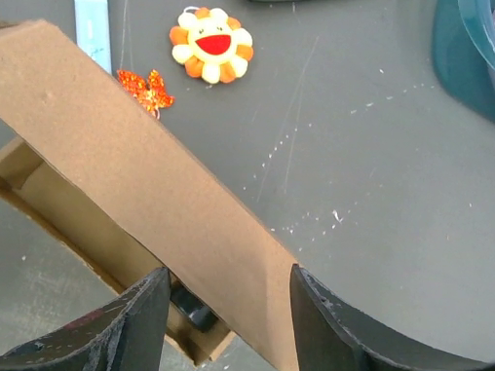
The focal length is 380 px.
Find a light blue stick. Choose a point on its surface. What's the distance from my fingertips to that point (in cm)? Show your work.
Where the fingertips would meet: pixel (230, 275), depth: about 14.9 cm
Light blue stick: pixel (94, 44), depth: about 28.0 cm
Ahead = object depth - fingertip depth = 28.0 - 14.9 = 13.1 cm
Right of the fingertips: about -10.4 cm
Down from the fingertips: about -15.3 cm
Straight-line distance = sqrt(ahead^2 + right^2 + down^2) = sqrt(13.1^2 + (-10.4)^2 + (-15.3)^2) = 22.7 cm
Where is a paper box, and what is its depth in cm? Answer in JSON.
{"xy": [91, 166], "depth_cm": 14.7}
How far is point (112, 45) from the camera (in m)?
0.300
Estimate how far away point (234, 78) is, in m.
0.314
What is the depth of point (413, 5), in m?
0.415
